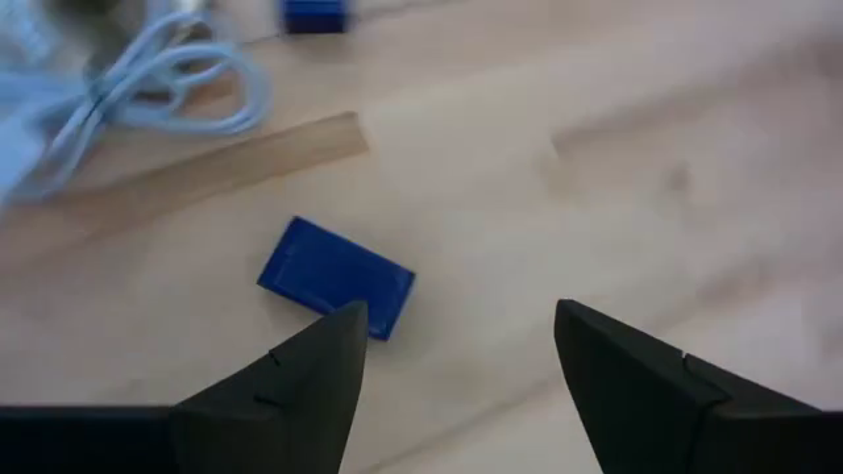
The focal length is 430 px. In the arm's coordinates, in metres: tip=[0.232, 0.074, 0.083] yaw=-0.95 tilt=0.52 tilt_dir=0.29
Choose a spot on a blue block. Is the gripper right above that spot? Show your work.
Blue block: pixel (336, 278)
Spot straight below the gripper: (411, 308)
Error right in the image ≈ -0.034 m
Error up in the image ≈ 0.012 m
Image right, in the arm's axes = (cos(yaw), sin(yaw)) = (cos(-0.95), sin(-0.95)) = (0.582, -0.813)
Image up, in the arm's axes = (-sin(yaw), cos(yaw)) = (0.813, 0.582)
Move = error right × image right + error up × image up = -0.034 × (0.582, -0.813) + 0.012 × (0.813, 0.582) = (-0.010, 0.035) m
New position = tip + move = (0.232, 0.074) + (-0.010, 0.035) = (0.222, 0.109) m
Length of the move = √((-0.010)² + 0.035²) = 0.036 m
Lined up (within 0.02 m)? 0.036 ≥ 0.02, so no
